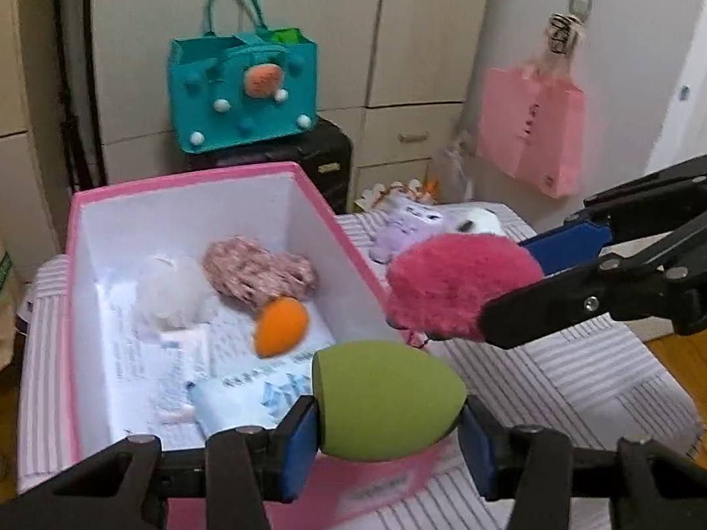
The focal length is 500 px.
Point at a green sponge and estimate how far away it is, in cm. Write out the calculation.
Location: (388, 398)
Edges: (319, 407), (466, 389)
Size in pixels = √((466 - 319)² + (407 - 389)²) = 148 px
Real size ≈ 4.4 cm
Depth = focal length · real size / size in pixels = 500 · 4.4 / 148 = 14.9 cm
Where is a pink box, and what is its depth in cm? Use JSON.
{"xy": [175, 216], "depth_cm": 40.6}
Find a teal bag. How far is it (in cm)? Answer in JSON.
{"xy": [241, 88], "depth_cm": 85.4}
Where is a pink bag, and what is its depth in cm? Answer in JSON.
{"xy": [531, 126], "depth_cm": 110.4}
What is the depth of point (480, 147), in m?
1.270
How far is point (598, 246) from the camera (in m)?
0.202
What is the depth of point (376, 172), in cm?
141.8
